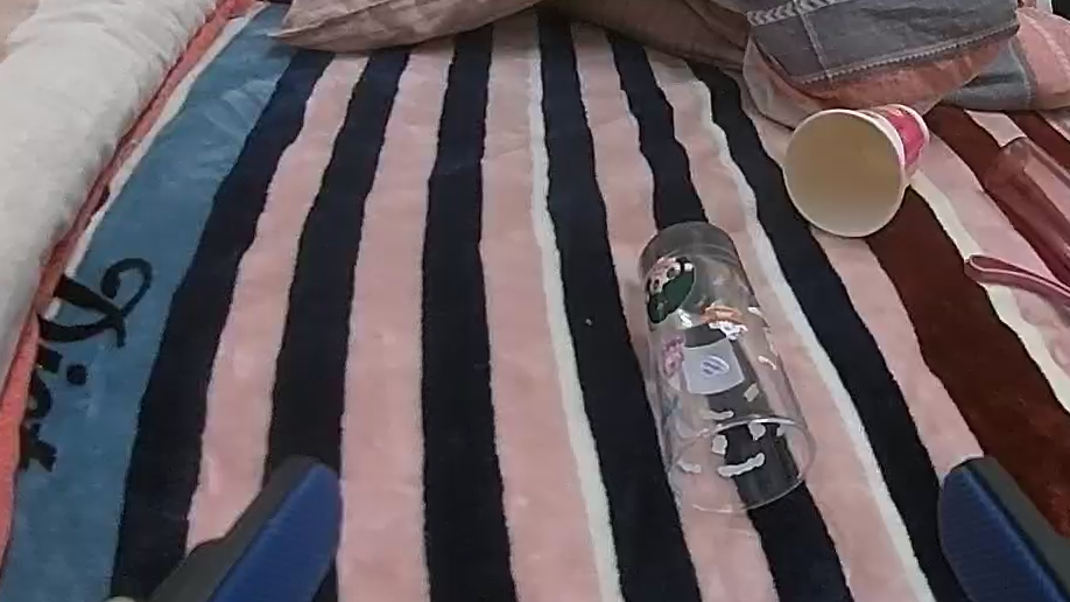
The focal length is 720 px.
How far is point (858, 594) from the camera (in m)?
0.272
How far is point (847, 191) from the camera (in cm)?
44.3
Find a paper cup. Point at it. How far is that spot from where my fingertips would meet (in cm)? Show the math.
Where the fingertips would meet: at (639, 440), depth ≈ 13.1 cm
Paper cup: at (849, 162), depth ≈ 43.7 cm
Ahead = object depth − fingertip depth = 43.7 − 13.1 = 30.6 cm
Right of the fingertips ≈ 13.2 cm
Down from the fingertips ≈ -9.2 cm
Straight-line distance = √(ahead² + right² + down²) = √(30.6² + 13.2² + (-9.2)²) = 34.6 cm
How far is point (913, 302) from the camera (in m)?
0.415
